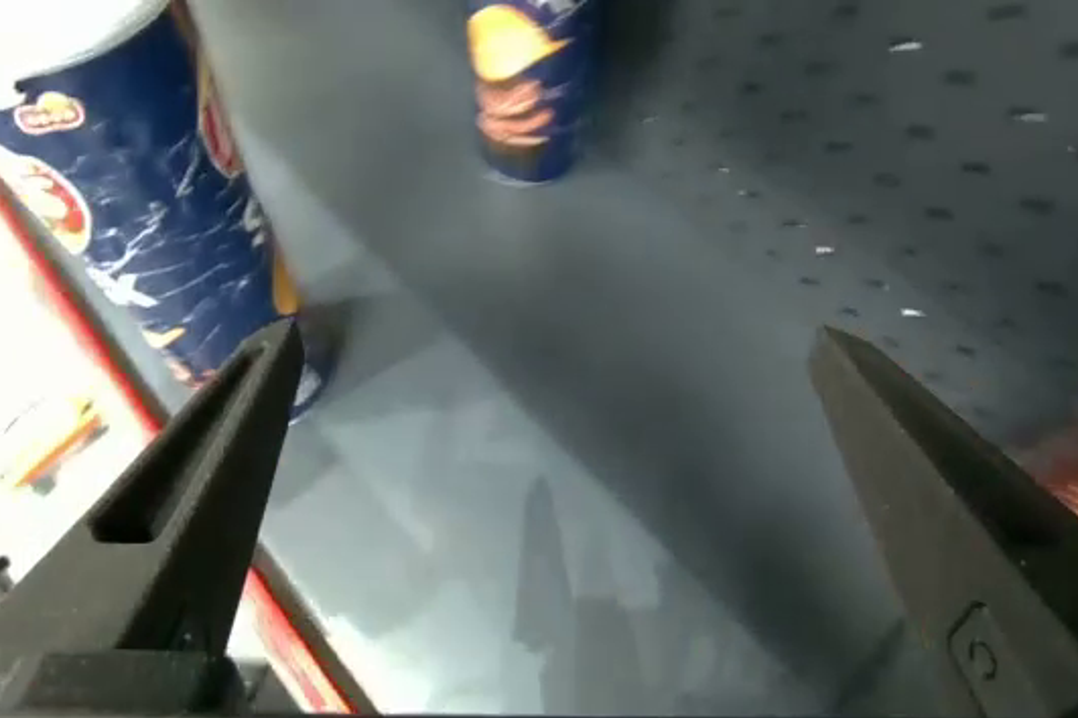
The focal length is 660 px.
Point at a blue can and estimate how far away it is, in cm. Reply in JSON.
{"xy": [530, 37], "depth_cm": 31.8}
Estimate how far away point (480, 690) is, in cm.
27.4
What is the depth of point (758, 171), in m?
0.356
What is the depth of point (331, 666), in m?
0.276
